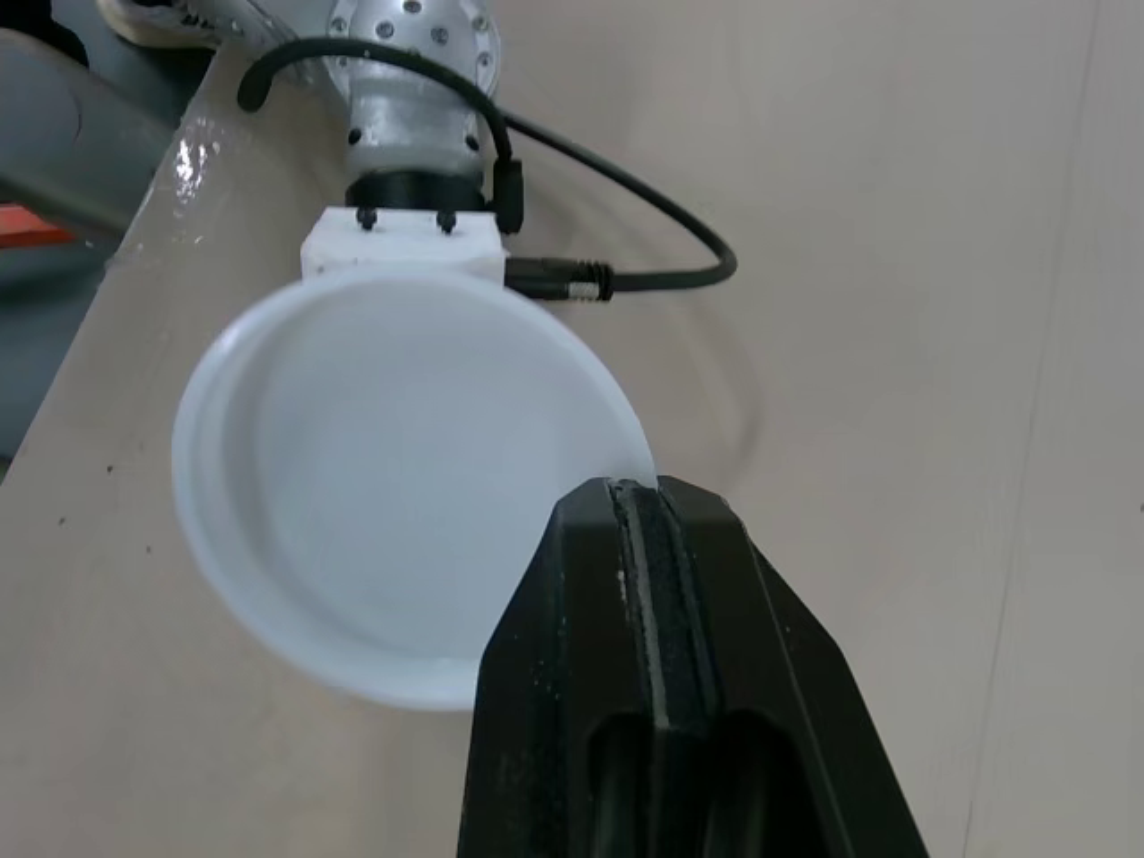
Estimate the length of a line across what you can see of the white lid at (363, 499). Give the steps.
True span ≈ 6.1 cm
Edge pixels: (254, 635), (525, 300)
Span in pixels = √((525 − 254)² + (635 − 300)²) = 431 px
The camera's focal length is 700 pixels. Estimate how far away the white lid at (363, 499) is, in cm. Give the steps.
Distance from the camera = focal length × true span / span in pixels = 700 × 6.1 / 431 = 9.9 cm
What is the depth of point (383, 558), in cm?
10.8
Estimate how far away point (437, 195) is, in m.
0.23
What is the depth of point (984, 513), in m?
0.31
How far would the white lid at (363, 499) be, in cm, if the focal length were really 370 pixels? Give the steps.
Distance from the camera = focal length × true span / span in pixels = 370 × 6.1 / 431 = 5.2 cm
